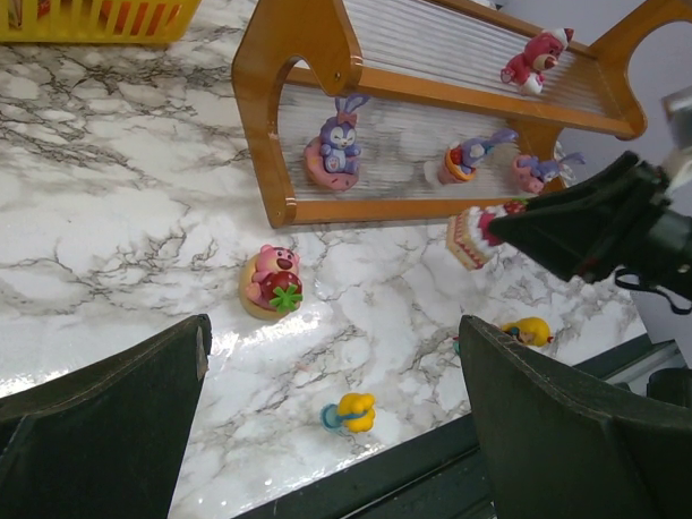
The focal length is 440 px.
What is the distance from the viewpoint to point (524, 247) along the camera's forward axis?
375 millimetres

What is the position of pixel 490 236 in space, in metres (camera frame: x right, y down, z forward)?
(0.128, -0.021, 0.391)

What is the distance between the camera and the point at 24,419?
6.8cm

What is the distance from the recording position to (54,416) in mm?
73

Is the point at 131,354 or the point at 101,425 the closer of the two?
the point at 101,425

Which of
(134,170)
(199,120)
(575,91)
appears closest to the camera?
(134,170)

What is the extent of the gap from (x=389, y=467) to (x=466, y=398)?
123mm

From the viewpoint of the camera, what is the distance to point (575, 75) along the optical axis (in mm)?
578

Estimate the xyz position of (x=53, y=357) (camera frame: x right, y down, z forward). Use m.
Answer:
(-0.198, 0.066, 0.298)

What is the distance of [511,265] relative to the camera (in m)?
0.600

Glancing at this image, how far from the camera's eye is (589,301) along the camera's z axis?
0.668 m

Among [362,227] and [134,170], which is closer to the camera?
[134,170]

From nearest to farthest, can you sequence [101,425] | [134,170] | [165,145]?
[101,425] < [134,170] < [165,145]

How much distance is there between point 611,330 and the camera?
0.670 m

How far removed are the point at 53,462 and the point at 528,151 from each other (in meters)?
0.760

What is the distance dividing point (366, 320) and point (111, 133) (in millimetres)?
284

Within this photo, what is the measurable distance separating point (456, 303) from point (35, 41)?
47.2 centimetres

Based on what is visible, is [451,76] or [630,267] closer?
[630,267]

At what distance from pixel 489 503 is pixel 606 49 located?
60.3 cm

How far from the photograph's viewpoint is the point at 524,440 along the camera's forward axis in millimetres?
91

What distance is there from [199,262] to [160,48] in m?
0.226

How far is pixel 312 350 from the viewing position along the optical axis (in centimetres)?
39.9

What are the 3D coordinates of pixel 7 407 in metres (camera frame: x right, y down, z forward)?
(-0.059, 0.026, 0.077)
